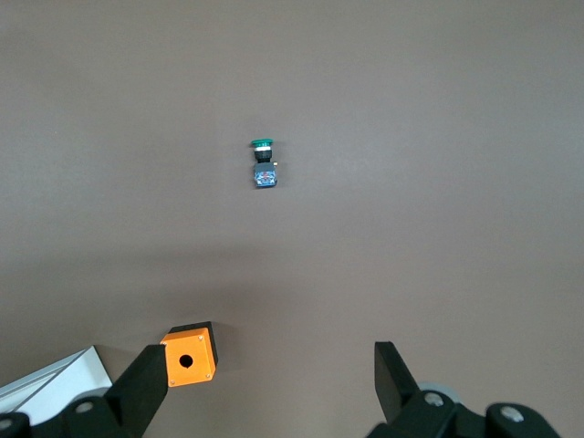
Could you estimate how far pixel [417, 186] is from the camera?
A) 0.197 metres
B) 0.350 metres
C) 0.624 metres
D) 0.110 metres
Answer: C
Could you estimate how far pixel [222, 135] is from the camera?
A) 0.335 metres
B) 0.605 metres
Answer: B
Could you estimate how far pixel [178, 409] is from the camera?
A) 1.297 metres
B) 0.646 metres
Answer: B
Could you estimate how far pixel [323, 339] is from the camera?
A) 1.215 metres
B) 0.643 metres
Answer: B
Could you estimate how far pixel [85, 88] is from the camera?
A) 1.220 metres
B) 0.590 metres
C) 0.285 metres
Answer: B
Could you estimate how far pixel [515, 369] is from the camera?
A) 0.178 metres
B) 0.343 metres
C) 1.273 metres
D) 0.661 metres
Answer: D
